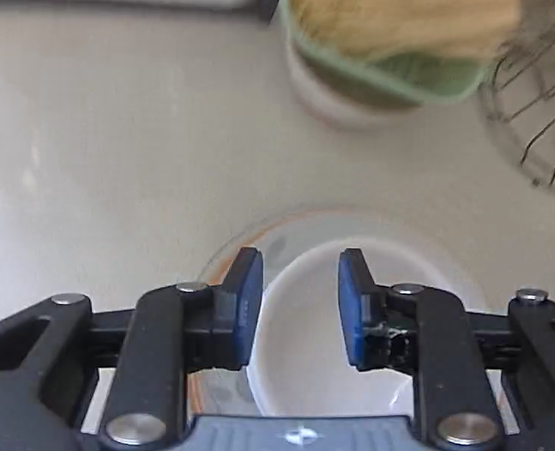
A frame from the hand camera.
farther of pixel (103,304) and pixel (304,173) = pixel (304,173)
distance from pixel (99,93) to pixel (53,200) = 3.5 inches
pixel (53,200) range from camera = 13.7 inches
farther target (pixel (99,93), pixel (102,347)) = pixel (99,93)
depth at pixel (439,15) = 12.6 inches
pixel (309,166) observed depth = 16.0 inches
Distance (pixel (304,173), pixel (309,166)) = 0.3 inches
